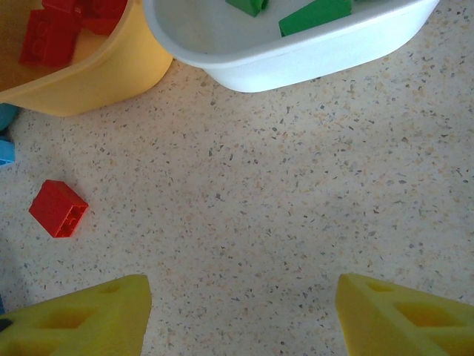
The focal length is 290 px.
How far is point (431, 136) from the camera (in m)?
0.163
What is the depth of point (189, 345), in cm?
19.4
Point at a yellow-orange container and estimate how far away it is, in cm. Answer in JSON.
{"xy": [115, 67], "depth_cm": 17.9}
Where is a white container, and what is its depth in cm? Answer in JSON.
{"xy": [185, 27], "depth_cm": 17.6}
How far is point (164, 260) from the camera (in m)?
0.208
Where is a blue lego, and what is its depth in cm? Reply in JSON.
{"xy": [7, 147], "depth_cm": 26.6}
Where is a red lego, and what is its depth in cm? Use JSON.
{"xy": [58, 208], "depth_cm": 22.6}
